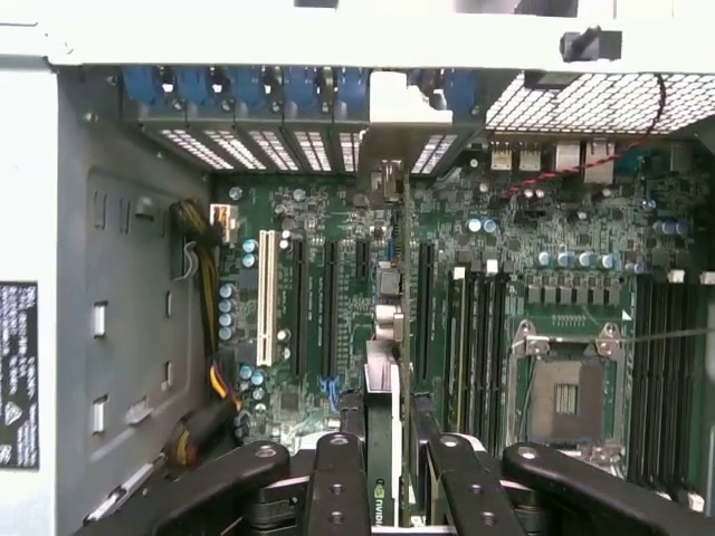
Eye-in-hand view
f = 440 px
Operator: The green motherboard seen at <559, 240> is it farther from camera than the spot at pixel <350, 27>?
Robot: yes
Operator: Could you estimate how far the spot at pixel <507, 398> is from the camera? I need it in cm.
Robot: roughly 28.4 centimetres
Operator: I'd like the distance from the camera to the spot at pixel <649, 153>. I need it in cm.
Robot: roughly 27.2 centimetres
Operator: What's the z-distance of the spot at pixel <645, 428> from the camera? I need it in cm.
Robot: roughly 28.4 centimetres
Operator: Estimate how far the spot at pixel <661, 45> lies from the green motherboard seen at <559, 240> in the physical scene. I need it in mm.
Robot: roughly 160 millimetres
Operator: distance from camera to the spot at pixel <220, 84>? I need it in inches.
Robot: roughly 6.8 inches
